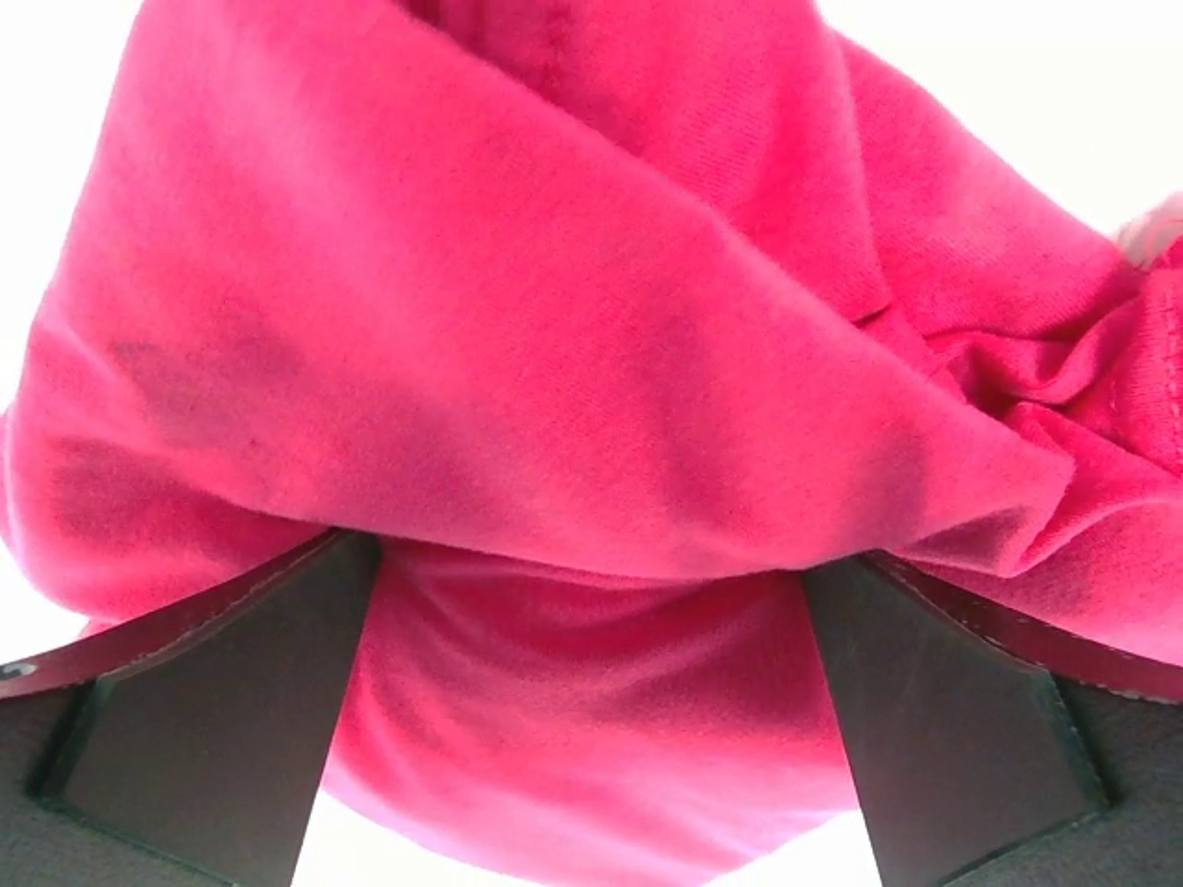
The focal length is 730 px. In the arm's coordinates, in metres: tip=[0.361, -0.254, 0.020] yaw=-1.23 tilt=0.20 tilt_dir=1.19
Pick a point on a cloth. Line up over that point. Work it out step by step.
Cloth: at (642, 313)
Going straight down, the gripper lands at: (586, 538)
Offset right in the image ≈ 0.009 m
Offset up in the image ≈ 0.062 m
Image right, in the arm's axes = (cos(yaw), sin(yaw)) = (cos(-1.23), sin(-1.23)) = (0.334, -0.942)
Image up, in the arm's axes = (-sin(yaw), cos(yaw)) = (0.942, 0.334)
Move = offset right × image right + offset up × image up = 0.009 × (0.334, -0.942) + 0.062 × (0.942, 0.334) = (0.061, 0.012) m
New position = tip + move = (0.361, -0.254) + (0.061, 0.012) = (0.422, -0.242) m
Distance to move = √(0.061² + 0.012²) = 0.062 m
Lined up already (within 0.02 m)? 0.062 ≥ 0.02, so no
